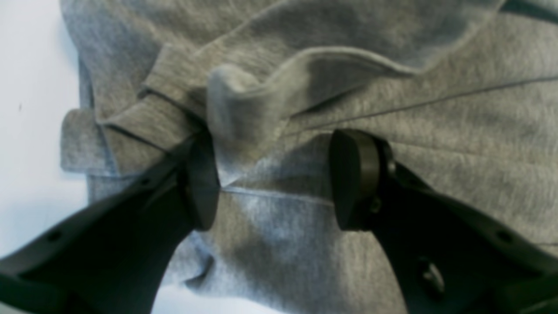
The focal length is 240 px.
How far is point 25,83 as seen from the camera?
123 millimetres

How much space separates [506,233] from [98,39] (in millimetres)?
158

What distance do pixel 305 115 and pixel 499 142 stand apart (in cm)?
8.6

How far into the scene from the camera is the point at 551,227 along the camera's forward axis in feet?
0.339

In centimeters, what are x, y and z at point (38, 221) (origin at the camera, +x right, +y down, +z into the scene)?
(-13.3, 3.4, 12.5)

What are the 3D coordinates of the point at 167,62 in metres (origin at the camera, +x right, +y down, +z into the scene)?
(-0.049, -0.041, 0.100)

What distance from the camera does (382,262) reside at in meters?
0.104

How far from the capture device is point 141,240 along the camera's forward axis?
0.065 metres

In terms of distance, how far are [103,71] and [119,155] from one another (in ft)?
0.126

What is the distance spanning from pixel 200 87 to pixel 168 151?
1.25 inches

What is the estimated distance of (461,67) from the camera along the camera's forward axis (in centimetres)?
10.3

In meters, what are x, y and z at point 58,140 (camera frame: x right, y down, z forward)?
(-0.117, -0.010, 0.121)

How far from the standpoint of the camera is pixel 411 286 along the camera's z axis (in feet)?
0.238

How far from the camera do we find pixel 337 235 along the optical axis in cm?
10.4

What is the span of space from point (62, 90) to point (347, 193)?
0.489 ft

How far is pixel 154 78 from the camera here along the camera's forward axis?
9.9 cm

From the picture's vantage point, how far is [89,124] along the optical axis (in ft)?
0.344

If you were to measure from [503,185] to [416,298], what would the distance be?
0.230ft
